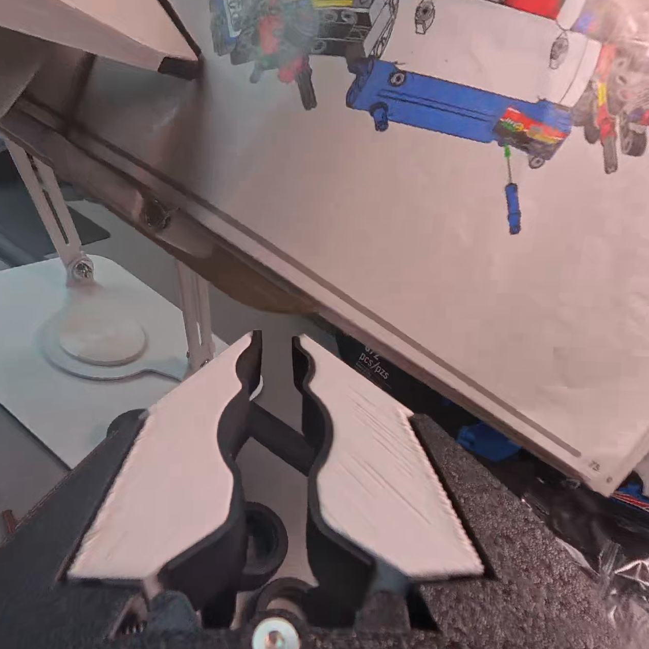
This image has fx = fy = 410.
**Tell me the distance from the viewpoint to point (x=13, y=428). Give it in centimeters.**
Around 22.5 cm.

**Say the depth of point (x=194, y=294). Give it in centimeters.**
Roughly 23.9 cm from the viewpoint.

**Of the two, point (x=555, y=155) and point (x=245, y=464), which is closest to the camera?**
Going with point (x=555, y=155).

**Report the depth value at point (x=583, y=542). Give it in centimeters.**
That's 30.4 cm.

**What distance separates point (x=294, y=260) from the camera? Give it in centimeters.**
Roughly 12.9 cm.

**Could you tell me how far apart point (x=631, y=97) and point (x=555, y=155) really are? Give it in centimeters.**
About 2.0 cm, straight-line.

